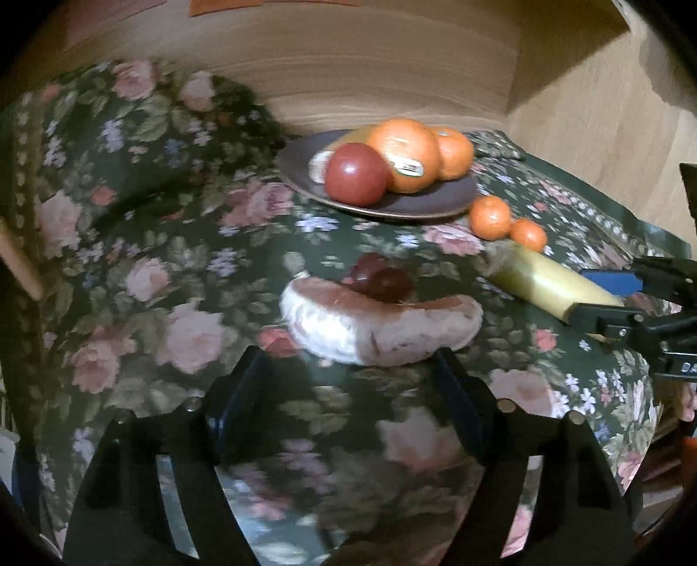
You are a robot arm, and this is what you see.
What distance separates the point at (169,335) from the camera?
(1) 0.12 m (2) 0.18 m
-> 1
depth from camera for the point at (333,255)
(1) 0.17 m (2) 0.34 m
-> 1
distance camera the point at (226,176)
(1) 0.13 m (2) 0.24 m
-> 2
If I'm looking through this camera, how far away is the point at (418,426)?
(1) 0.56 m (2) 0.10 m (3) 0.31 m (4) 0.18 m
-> 2
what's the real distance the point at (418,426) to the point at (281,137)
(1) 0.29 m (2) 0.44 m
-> 1
